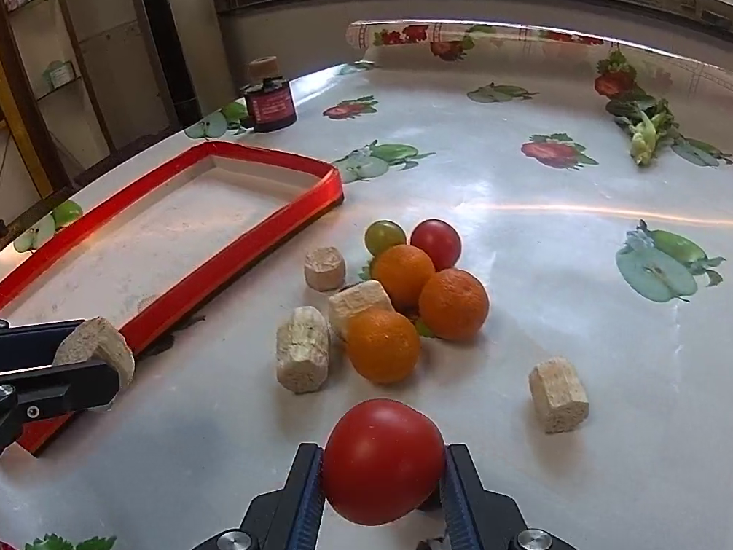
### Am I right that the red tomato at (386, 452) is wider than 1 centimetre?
Yes

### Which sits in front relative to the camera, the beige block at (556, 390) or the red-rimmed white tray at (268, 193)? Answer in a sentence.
It's the beige block.

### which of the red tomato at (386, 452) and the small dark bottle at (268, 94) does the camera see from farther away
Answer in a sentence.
The small dark bottle sits farther back.

